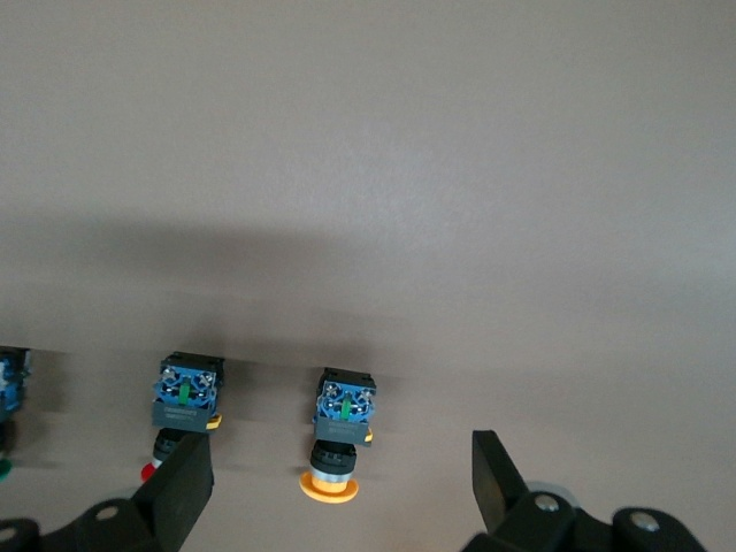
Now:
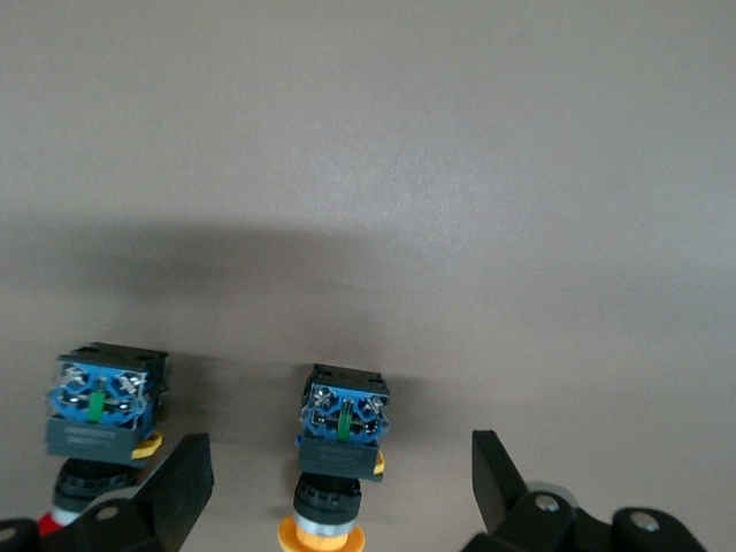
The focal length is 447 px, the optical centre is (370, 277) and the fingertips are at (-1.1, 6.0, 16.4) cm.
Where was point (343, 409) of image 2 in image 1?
[345, 398]
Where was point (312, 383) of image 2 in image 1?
[324, 380]
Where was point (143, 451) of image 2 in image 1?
[212, 424]
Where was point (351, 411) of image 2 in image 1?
[350, 399]
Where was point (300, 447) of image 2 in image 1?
[316, 423]
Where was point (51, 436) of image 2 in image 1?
[155, 413]
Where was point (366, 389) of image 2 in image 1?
[360, 384]
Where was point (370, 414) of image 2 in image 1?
[363, 401]
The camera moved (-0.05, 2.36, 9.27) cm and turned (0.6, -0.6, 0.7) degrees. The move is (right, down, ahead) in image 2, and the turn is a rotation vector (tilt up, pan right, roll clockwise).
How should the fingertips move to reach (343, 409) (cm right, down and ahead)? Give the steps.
Same point in image 1: (345, 398)
Lens distortion: small
Without the rotation = (345, 398) rotated by (-0.6, 0.6, -0.7) degrees = (351, 403)
Parallax in x = 351 - 343 = 8 px, too small to triangulate
Depth ≈ 18.4 cm
Right of the camera = (x - centre x) · depth / focal length = (343 - 370) · 18.4 / 447 = -1.1 cm
Down from the camera = (y - centre y) · depth / focal length = (409 - 277) · 18.4 / 447 = 5.4 cm
From the fingertips = (right, down, depth) - fingertips = (-1.1, 5.4, 18.4) - (-1.1, 6.0, 16.4) = (0.0, -0.6, 2.0) cm
If I closed now, would that point be between the fingertips? no
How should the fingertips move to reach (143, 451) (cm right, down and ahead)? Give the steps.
Same point in image 1: (212, 424)
Lens distortion: small
Without the rotation = (212, 424) rotated by (-0.6, 0.6, -0.7) degrees = (219, 431)
Parallax in x = 219 - 143 = 76 px
Pixels from centre = 219 - 370 = -151 px
Depth = (focal length · move right - pixels from centre · move ahead) / parallax = (447 · (-0.05) - (-151) · 9.27) / 76 = (-22.35 - (-1399.77)) / 76 = 1377.42 / 76 = 18.1 cm
Right of the camera ≈ -9.3 cm
Down from the camera ≈ 7.2 cm
From the fingertips = (right, down, depth) - fingertips = (-9.3, 7.2, 18.1) - (-1.1, 6.0, 16.4) = (-8.2, 1.2, 1.7) cm
If I closed now, would that point be between the fingertips? no
